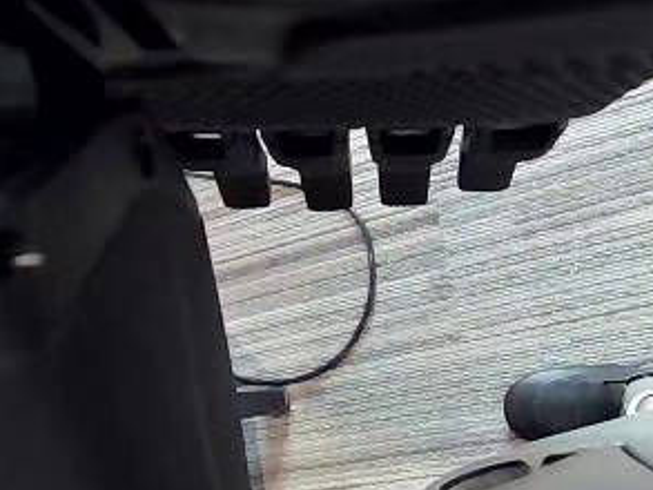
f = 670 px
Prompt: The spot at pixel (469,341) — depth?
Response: around 58.9 centimeters

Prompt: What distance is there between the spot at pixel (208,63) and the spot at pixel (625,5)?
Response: around 3.1 centimeters

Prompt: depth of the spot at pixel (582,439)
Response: around 16.7 centimeters

